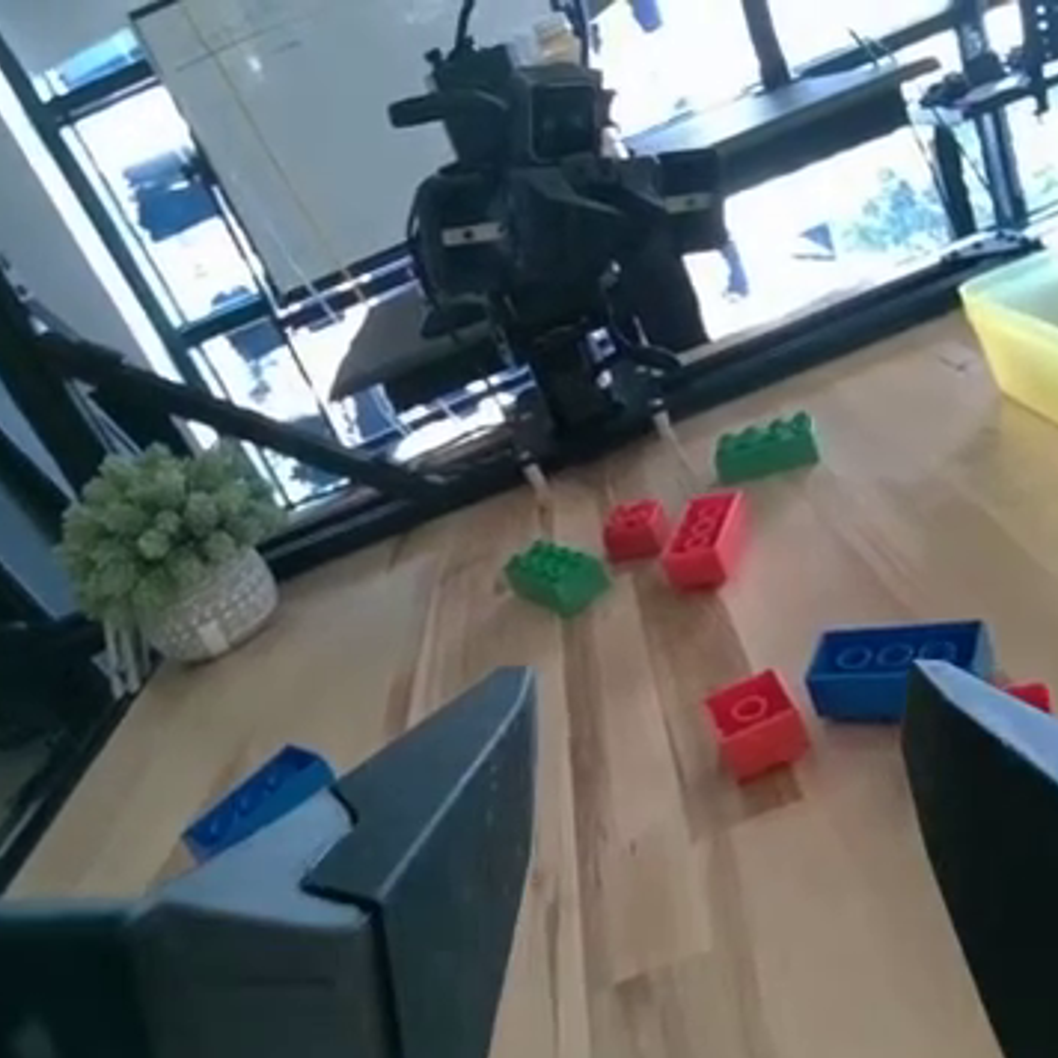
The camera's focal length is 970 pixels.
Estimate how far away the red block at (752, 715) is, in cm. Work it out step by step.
Physical size ≈ 3.6 cm
Edge pixels: (740, 685), (773, 767)
Apparent size = √((773 - 740)² + (767 - 685)²) = 88 px
Distance = focal length × physical size / apparent size = 970 × 3.6 / 88 = 39.7 cm
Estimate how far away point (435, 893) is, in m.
0.069
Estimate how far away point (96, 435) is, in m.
0.704
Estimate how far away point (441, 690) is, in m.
0.518
